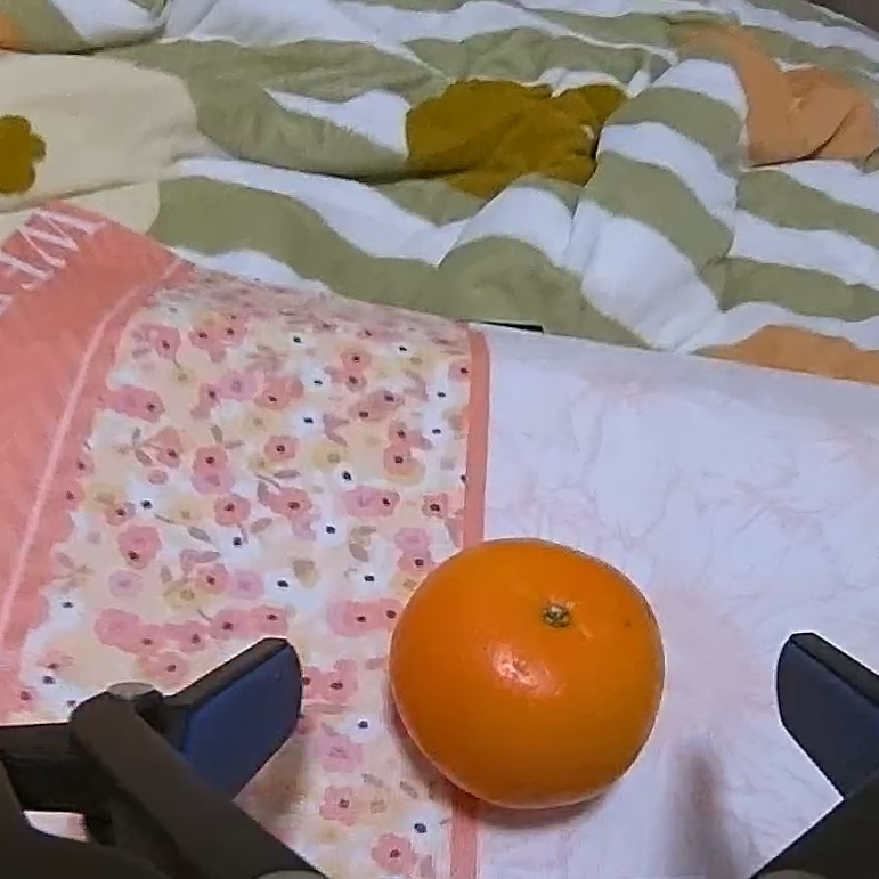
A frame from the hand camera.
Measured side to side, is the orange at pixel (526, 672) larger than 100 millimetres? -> no
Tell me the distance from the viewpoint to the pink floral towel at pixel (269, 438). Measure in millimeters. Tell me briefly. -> About 219 millimetres.
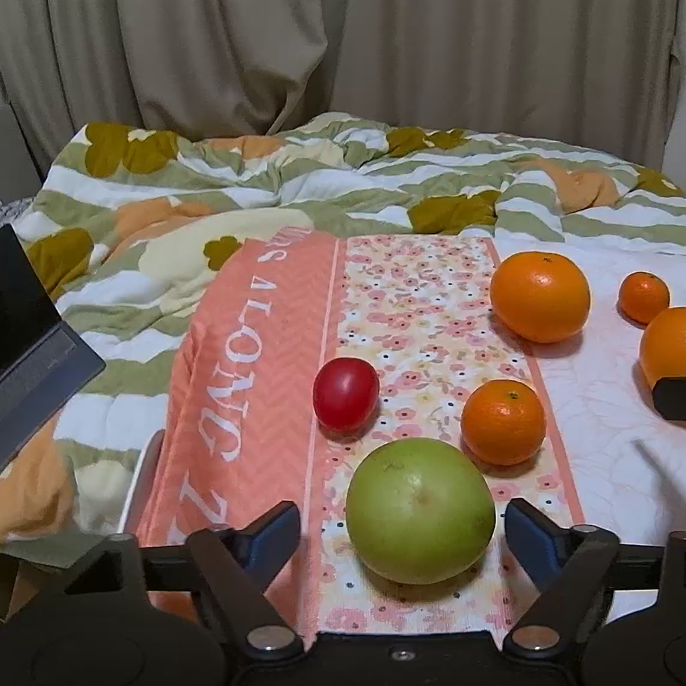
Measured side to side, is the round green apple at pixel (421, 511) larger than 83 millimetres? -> no
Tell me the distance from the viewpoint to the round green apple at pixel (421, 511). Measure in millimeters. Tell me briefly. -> About 134 millimetres.
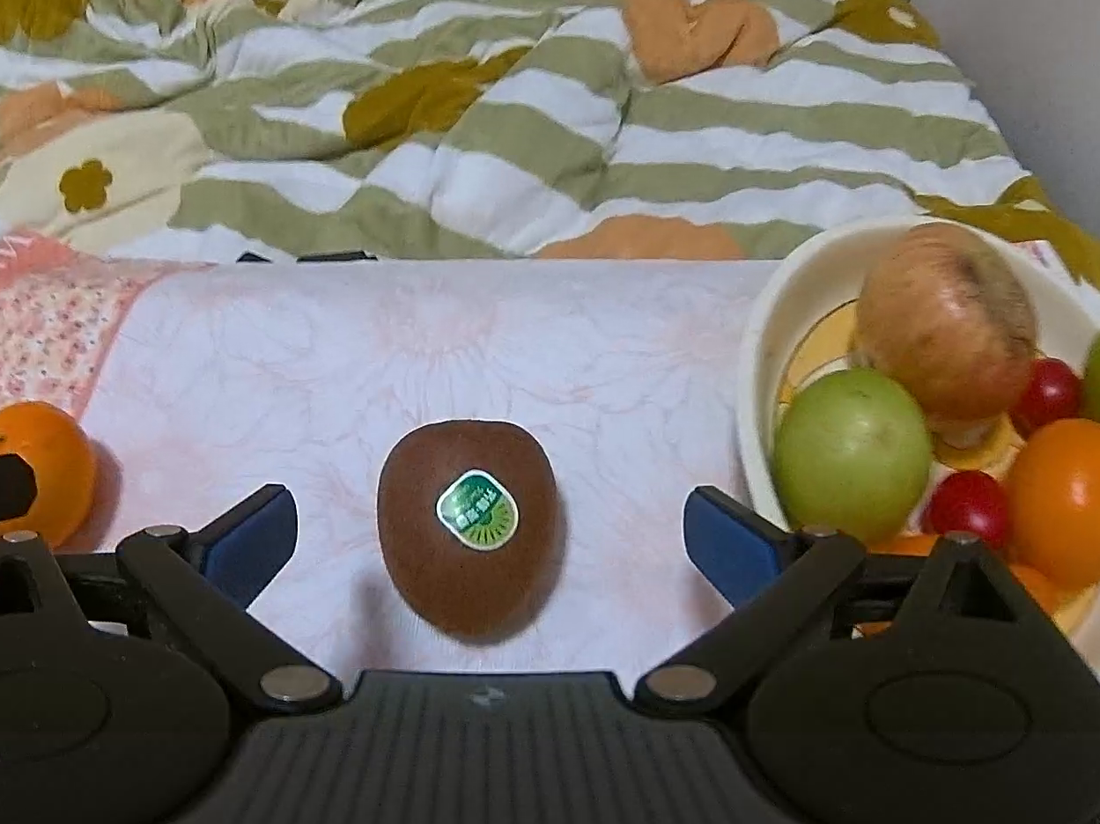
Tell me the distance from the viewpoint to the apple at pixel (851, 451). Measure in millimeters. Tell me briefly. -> About 159 millimetres.
